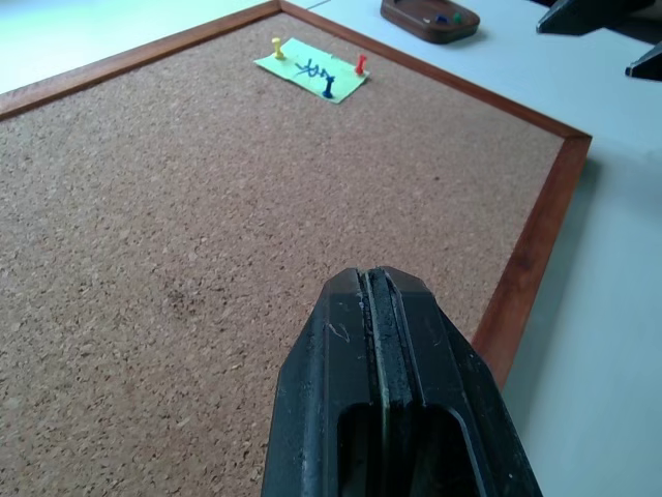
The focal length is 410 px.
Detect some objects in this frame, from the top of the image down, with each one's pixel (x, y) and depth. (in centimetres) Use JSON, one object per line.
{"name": "brown wooden tray", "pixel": [431, 21], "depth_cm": 35.1}
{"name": "green paper note", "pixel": [306, 66], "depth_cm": 30.2}
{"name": "framed cork board", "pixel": [177, 211], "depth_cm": 19.2}

